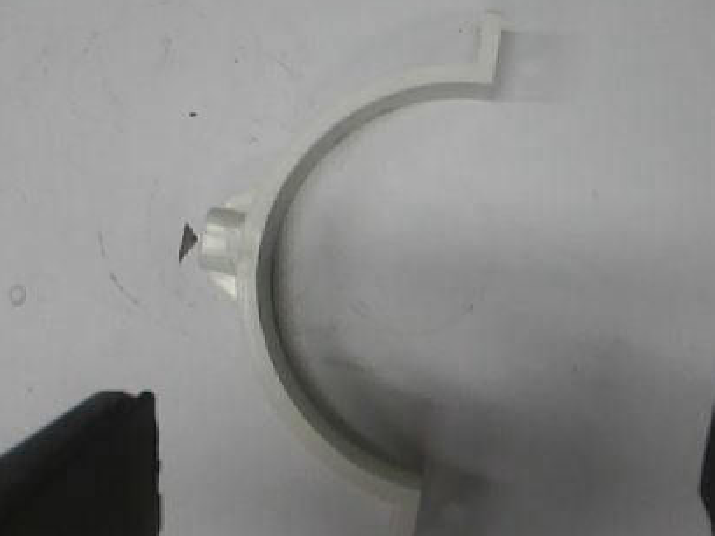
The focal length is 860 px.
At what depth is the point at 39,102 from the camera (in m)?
0.268

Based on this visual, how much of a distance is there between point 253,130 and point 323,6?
43mm

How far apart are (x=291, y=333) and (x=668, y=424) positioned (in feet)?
0.373

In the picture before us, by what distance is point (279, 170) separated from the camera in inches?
9.93

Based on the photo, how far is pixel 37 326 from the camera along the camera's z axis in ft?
0.869

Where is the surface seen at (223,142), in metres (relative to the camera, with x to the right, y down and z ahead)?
(-0.040, -0.038, 0.262)

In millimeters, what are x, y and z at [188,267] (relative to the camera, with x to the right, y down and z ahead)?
(-50, 0, 262)

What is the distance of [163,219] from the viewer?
0.863 feet

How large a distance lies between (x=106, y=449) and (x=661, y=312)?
0.188 metres

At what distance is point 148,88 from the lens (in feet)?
0.871

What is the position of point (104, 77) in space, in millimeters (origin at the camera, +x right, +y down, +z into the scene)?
(-76, -57, 267)

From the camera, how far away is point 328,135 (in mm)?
257

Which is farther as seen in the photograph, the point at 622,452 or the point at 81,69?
the point at 81,69

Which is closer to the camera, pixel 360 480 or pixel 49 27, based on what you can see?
pixel 360 480

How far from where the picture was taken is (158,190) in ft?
0.865

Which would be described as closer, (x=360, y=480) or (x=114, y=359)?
(x=360, y=480)

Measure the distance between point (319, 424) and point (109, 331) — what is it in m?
0.068

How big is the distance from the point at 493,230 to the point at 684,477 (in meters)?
0.091

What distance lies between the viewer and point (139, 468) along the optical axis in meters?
0.110

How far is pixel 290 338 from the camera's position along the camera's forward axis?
258mm

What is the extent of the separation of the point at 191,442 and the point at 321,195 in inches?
3.22
